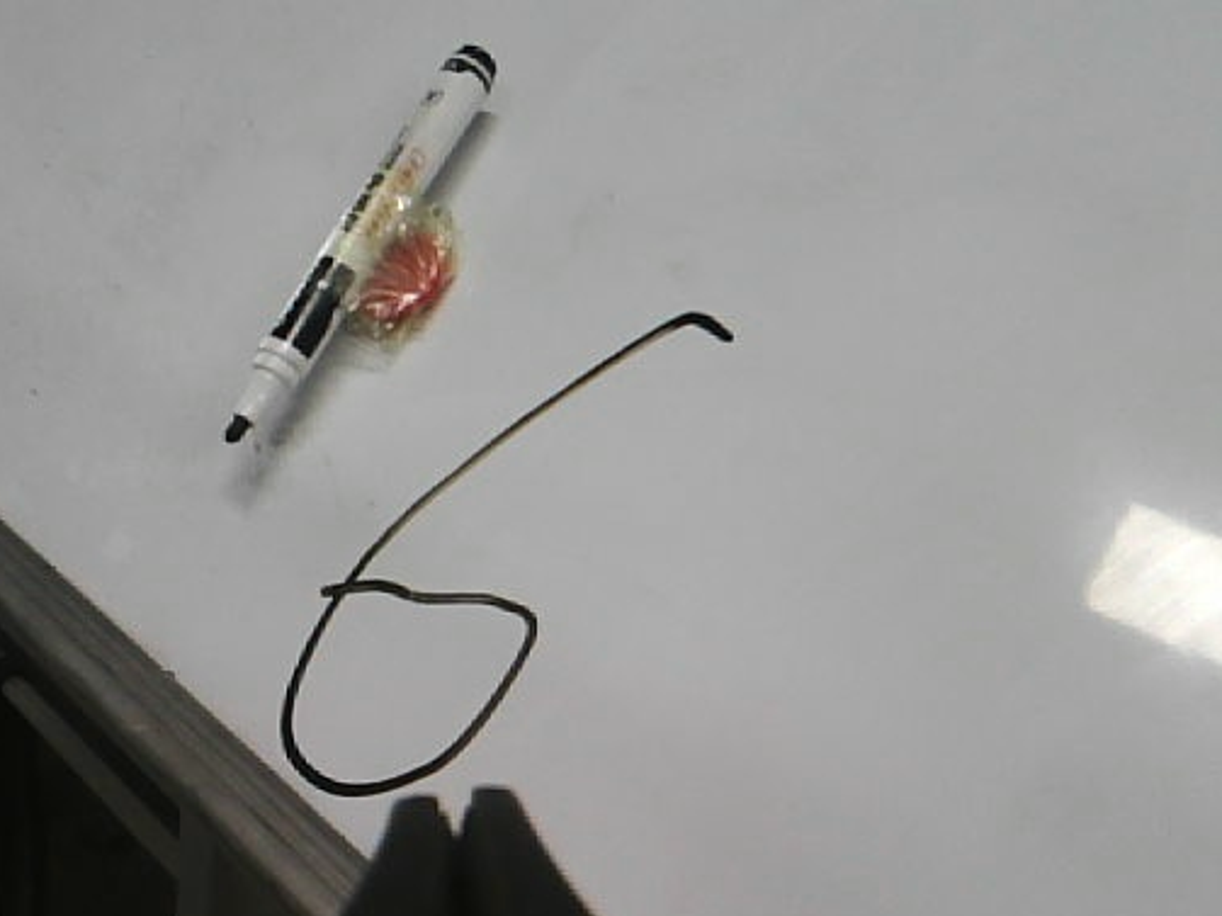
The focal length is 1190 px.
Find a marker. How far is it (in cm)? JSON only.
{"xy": [346, 261], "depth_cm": 33.5}
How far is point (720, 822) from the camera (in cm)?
25.2
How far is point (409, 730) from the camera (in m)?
0.289
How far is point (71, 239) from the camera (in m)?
0.427
